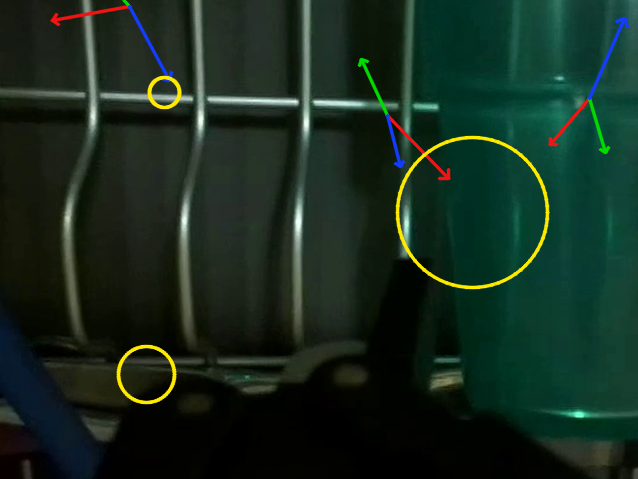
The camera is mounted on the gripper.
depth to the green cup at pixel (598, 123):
181 millimetres
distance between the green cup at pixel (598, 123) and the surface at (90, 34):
153 millimetres
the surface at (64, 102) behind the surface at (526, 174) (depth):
100 millimetres
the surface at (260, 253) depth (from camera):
309 millimetres
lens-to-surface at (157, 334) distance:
321 millimetres
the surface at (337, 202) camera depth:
301 millimetres
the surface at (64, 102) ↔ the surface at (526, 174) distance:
163 millimetres
